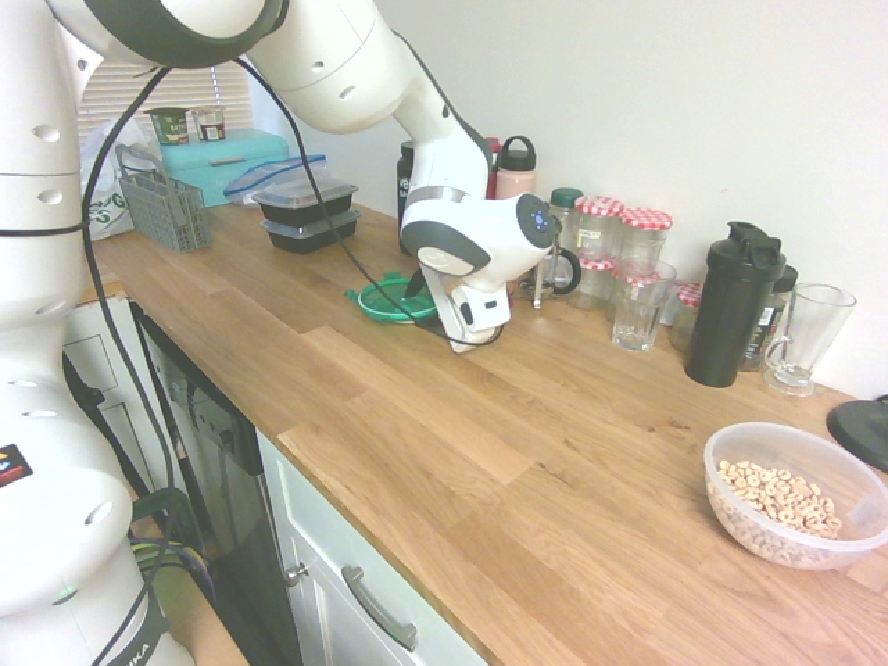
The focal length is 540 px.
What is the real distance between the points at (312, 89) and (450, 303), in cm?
41.3
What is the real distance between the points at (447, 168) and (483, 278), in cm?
14.5
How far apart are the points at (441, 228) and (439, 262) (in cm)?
5.2
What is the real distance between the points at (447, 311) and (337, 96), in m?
0.413
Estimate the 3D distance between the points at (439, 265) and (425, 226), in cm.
6.0
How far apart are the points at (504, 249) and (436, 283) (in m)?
0.199
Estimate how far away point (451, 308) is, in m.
0.793
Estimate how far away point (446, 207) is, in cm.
61.2
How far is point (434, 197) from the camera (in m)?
0.617
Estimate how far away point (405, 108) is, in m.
0.590
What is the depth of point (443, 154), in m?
0.642
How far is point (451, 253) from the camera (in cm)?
62.0
